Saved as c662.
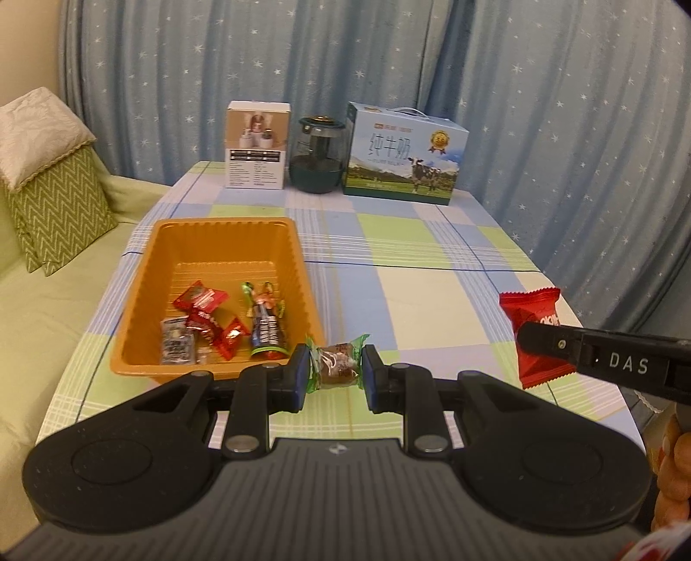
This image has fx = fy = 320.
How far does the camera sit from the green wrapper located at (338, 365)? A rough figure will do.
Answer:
0.14 m
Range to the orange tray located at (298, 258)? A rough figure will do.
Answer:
0.41 m
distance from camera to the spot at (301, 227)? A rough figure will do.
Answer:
0.59 m
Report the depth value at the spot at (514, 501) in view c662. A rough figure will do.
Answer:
0.04 m
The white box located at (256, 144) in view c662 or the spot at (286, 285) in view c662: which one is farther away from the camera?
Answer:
the white box located at (256, 144) in view c662
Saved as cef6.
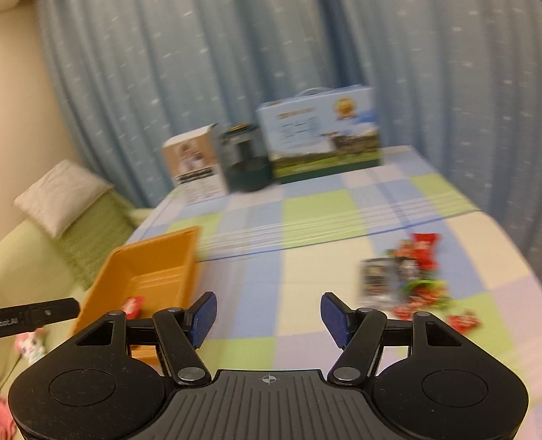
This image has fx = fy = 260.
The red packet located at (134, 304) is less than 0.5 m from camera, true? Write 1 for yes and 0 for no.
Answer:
1
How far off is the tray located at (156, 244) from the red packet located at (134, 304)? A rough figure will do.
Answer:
0.13 m
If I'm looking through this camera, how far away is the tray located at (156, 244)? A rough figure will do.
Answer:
0.48 m
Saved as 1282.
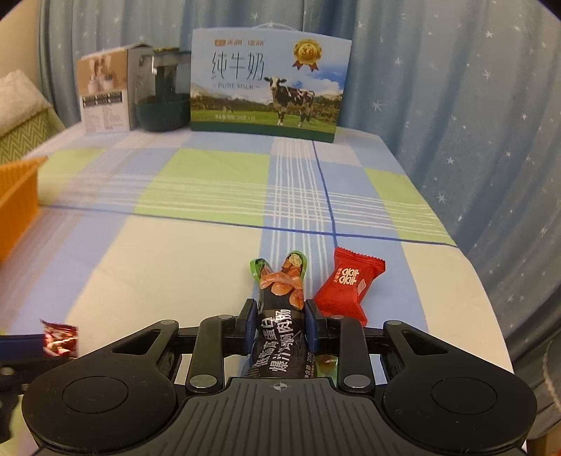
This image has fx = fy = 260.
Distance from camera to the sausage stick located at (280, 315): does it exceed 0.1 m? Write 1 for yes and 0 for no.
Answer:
1
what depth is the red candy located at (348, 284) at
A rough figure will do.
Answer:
0.18 m
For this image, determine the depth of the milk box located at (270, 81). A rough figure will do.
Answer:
0.39 m
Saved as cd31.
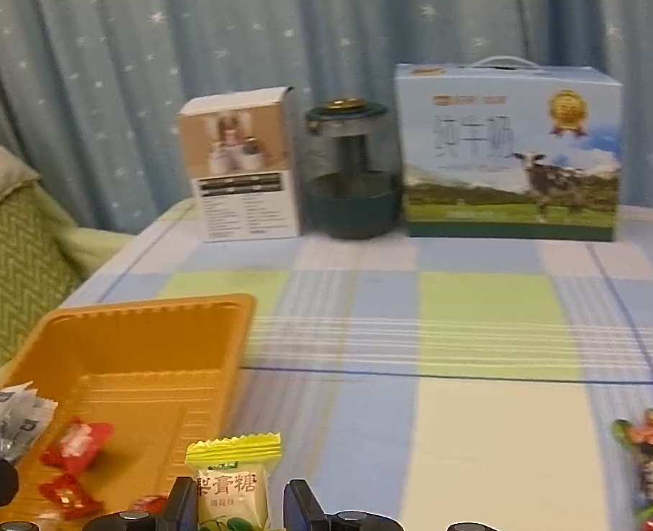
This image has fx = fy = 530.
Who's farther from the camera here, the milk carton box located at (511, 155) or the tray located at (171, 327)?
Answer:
the milk carton box
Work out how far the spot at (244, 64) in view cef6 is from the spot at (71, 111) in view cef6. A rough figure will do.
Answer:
1.16 m
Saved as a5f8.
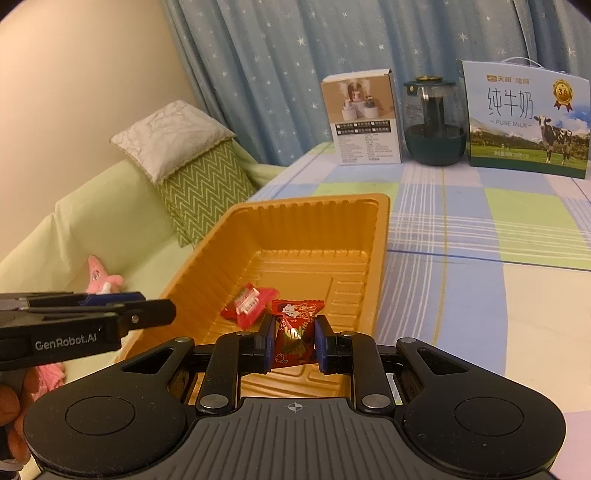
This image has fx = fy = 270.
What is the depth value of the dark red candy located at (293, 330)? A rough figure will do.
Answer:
0.13 m
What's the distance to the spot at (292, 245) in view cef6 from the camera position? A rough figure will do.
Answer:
0.46 m
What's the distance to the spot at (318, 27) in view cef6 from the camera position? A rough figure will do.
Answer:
0.61 m
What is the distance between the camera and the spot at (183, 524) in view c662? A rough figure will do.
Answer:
0.04 m
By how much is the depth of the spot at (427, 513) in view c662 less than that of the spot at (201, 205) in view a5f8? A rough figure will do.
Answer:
1.06 m
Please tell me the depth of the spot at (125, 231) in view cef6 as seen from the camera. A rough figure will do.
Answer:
1.23 m
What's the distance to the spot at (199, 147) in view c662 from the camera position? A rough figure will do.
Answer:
1.04 m
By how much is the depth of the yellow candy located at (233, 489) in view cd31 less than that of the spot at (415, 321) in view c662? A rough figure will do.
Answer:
0.31 m
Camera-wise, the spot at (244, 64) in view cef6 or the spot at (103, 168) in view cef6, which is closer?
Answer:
the spot at (244, 64) in view cef6
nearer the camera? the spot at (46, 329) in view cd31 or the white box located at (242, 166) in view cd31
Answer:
the spot at (46, 329) in view cd31
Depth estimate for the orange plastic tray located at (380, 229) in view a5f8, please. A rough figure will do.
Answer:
0.25 m
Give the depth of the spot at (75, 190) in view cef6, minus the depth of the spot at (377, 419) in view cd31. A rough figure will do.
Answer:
0.65 m
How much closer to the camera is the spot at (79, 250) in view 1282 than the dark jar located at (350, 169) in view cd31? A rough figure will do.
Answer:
0.44 m
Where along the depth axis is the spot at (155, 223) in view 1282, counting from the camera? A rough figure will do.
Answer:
0.25 m
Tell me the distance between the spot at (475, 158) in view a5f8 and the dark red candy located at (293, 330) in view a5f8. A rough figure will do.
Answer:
0.49 m
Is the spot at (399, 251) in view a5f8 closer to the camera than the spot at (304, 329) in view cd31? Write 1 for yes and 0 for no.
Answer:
1
